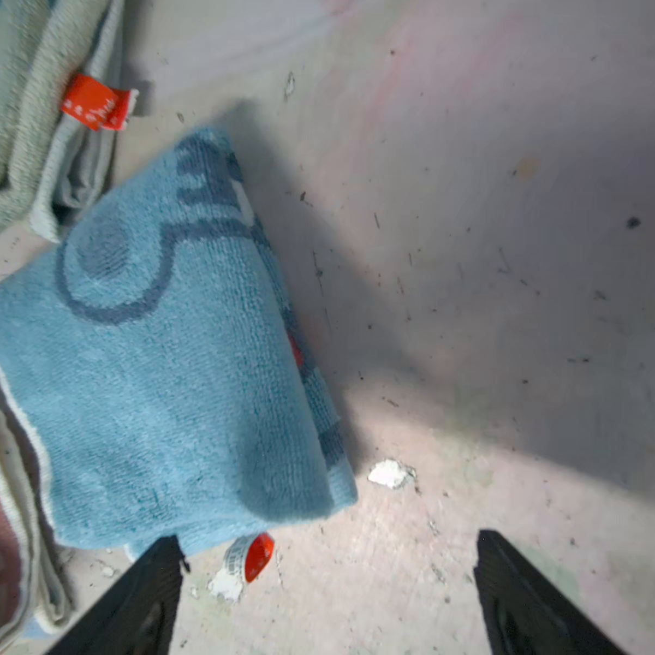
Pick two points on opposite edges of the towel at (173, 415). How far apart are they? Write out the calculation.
Real size: about 12.5 cm
Edge pixels: (95, 206), (220, 542)
Apparent size = sqrt((220 - 95)^2 + (542 - 206)^2) = 358 px
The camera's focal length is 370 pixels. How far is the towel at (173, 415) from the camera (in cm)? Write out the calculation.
Distance = focal length * real size / apparent size = 370 * 12.5 / 358 = 12.9 cm
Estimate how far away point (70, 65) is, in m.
0.133
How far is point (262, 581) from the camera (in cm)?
15.9
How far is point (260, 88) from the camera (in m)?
0.136
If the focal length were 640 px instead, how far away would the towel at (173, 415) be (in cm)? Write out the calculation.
Distance = focal length * real size / apparent size = 640 * 12.5 / 358 = 22.3 cm
